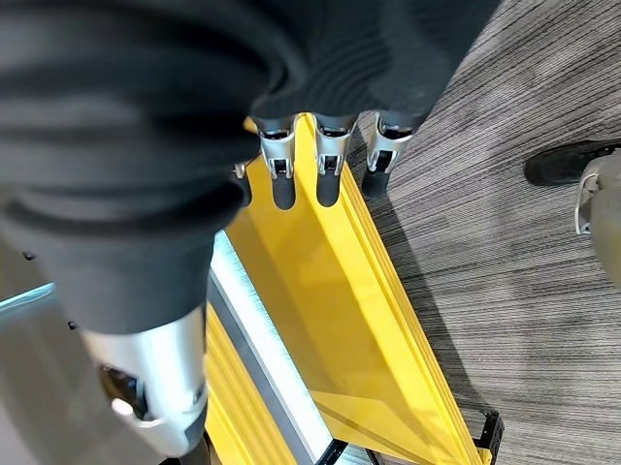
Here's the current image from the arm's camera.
[INFO] distant one of the point at (196, 81), the point at (220, 267): point at (220, 267)
[INFO] viewer distance to the point at (408, 268) (cm): 74
[INFO] the point at (406, 221) depth (cm): 70
[INFO] the point at (305, 347) camera depth (cm): 80
[INFO] the point at (416, 159) distance to camera (cm): 63
[INFO] the point at (458, 21) camera distance (cm): 6
